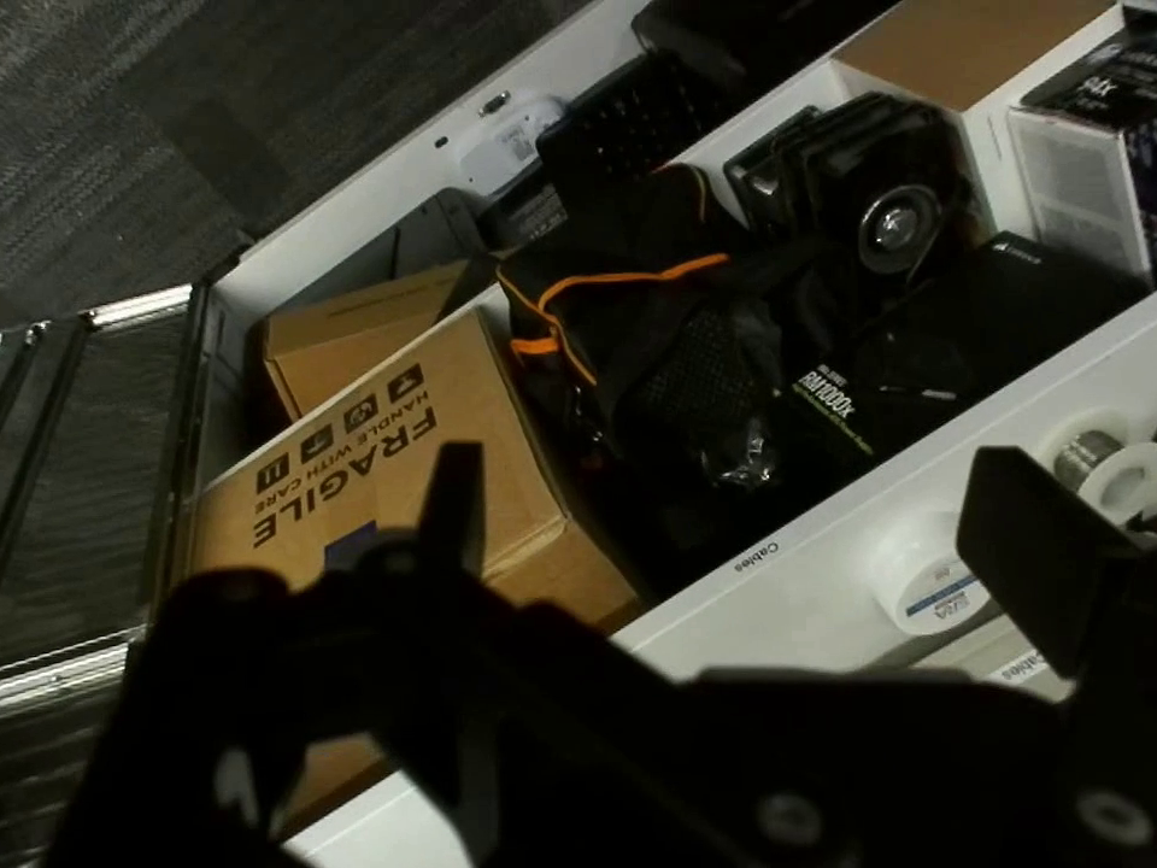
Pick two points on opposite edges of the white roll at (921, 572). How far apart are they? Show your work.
Actual span ≈ 6.4 cm
Edges: (901, 522), (944, 630)
Span in pixels = √((944 - 901)² + (630 - 522)²) = 116 px
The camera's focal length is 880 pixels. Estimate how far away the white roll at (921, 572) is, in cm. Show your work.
Distance = focal length · actual span / span in pixels = 880 · 6.4 / 116 = 48.6 cm
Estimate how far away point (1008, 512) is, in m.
0.15
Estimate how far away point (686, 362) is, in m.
0.63
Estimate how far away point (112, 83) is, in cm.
119.0
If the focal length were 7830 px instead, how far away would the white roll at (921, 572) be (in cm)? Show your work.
Distance = focal length · actual span / span in pixels = 7830 · 6.4 / 116 = 432.0 cm
